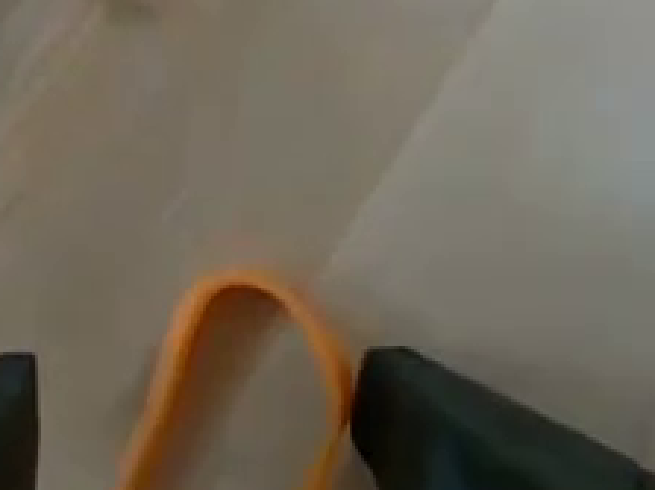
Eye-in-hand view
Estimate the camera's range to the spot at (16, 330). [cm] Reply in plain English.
The camera is separated from the spot at (16, 330) by 10.2 centimetres.
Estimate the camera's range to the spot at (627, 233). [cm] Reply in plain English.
The camera is separated from the spot at (627, 233) by 10.0 centimetres.
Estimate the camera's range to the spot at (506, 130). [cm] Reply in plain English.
The camera is separated from the spot at (506, 130) by 9.8 centimetres.
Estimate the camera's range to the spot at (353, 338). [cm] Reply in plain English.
The camera is separated from the spot at (353, 338) by 10.2 centimetres.
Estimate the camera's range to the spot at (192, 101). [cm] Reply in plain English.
The camera is separated from the spot at (192, 101) by 9.8 centimetres.
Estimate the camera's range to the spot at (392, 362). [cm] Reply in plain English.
The camera is separated from the spot at (392, 362) by 10.1 centimetres.
